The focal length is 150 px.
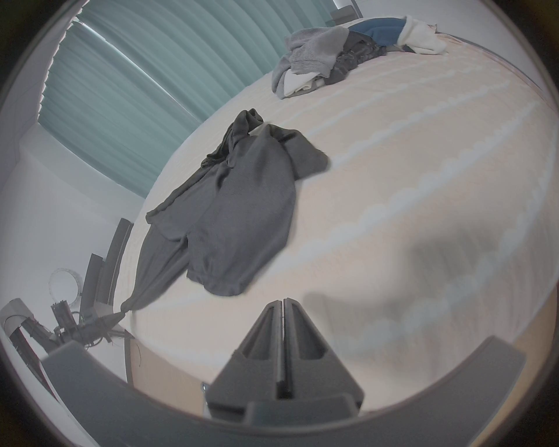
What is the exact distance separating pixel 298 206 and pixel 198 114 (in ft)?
5.638

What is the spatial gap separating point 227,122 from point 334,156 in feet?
1.708

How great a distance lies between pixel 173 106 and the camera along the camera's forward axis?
1053mm

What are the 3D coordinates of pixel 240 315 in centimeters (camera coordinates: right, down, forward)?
(-3.6, 8.6, 12.6)

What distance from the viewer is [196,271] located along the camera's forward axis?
167mm

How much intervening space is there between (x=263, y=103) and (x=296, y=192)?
0.391 metres

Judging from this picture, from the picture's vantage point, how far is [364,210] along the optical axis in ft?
0.358

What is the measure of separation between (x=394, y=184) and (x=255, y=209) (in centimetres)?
13.3

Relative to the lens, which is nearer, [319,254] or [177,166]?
[319,254]

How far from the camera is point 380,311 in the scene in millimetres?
76

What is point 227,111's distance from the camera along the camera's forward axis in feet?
2.049

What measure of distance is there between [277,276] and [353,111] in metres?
0.225

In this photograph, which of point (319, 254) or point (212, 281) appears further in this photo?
point (212, 281)

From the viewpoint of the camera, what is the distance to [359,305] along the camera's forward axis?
0.278ft

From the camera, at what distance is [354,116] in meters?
0.157

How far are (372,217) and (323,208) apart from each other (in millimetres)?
43

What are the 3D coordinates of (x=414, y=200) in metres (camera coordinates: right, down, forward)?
(0.102, -0.018, 0.089)

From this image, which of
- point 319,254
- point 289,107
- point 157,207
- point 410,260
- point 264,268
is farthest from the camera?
point 157,207

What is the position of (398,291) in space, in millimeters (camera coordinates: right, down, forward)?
(76, 43, 75)

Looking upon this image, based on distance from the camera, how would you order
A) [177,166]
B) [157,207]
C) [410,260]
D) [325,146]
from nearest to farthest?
[410,260], [325,146], [157,207], [177,166]

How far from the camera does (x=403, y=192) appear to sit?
0.096m

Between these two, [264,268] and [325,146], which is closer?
[264,268]

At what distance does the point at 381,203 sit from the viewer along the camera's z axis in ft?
0.339
